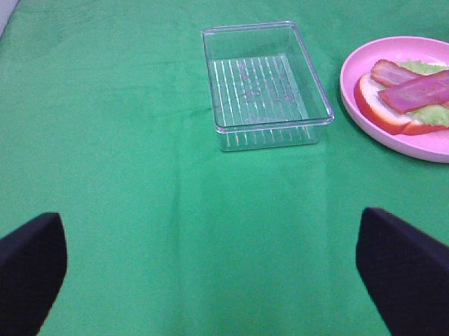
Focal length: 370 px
the bacon at pixel [422, 90] lateral position vs fingertips: 26.4 cm to the right
TCP approach offset of the bacon at pixel [422, 90]: 34.6 cm
